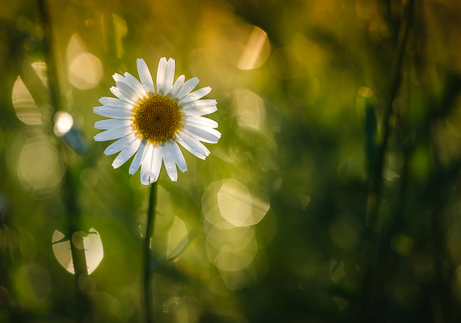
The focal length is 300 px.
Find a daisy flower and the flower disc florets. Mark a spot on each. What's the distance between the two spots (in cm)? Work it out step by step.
Daisy flower: pixel (156, 121), depth ≈ 10.3 cm
Flower disc florets: pixel (156, 119), depth ≈ 10.3 cm
Difference in the image plane ≈ 0.1 cm
Depth difference = 10.3 - 10.3 = 0.0 cm
Distance = sqrt(difference in the image plane^2 + depth difference^2) = sqrt(0.1^2 + 0.0^2) = 0.1 cm
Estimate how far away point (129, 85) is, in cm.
9.7
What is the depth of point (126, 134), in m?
0.100
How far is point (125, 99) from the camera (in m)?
0.100
